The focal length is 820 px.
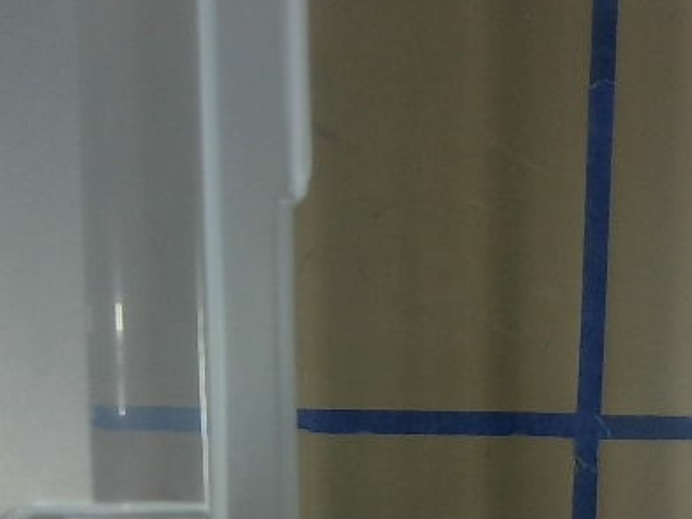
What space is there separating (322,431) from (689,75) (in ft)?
0.663

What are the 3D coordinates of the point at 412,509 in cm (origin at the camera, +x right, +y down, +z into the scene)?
(2.7, 10.2, 32.9)

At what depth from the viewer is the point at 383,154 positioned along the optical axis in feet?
1.061

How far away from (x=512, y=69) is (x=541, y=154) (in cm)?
3.4

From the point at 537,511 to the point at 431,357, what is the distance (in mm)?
77

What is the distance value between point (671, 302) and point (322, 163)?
15.0 centimetres

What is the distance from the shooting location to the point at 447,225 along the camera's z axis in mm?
324

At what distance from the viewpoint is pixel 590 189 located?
0.321 metres

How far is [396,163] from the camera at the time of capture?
323 mm

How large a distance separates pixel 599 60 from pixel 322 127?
0.111 m

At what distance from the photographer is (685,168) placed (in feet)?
1.046

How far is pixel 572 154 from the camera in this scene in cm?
32.0

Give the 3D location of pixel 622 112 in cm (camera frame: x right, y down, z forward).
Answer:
(10.8, -5.8, 31.9)

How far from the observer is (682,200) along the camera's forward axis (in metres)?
0.319

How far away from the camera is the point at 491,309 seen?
1.064 feet

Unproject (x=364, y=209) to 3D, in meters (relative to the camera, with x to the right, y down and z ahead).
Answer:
(0.007, -0.020, 0.325)

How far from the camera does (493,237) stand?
323 millimetres

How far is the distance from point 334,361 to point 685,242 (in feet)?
0.485
